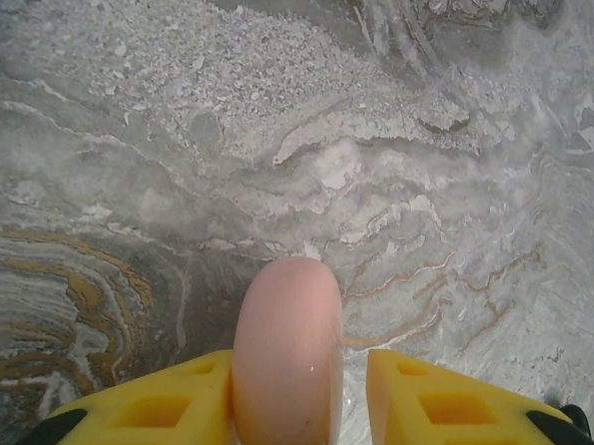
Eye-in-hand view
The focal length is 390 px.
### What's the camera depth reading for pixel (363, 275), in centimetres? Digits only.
14.2

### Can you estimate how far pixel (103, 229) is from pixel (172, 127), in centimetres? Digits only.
3.6

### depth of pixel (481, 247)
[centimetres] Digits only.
18.3

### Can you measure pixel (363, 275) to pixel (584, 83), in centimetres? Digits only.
27.2

